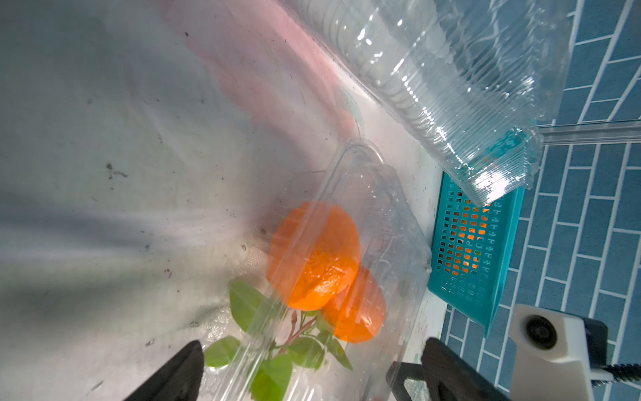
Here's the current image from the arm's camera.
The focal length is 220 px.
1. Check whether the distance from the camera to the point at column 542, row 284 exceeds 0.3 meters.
yes
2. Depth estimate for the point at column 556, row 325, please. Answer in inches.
5.8 inches
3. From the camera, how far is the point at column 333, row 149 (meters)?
0.188 meters
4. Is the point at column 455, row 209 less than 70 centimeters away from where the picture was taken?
yes
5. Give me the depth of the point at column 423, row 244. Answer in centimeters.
39.1 centimeters
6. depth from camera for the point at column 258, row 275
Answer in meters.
0.153 meters
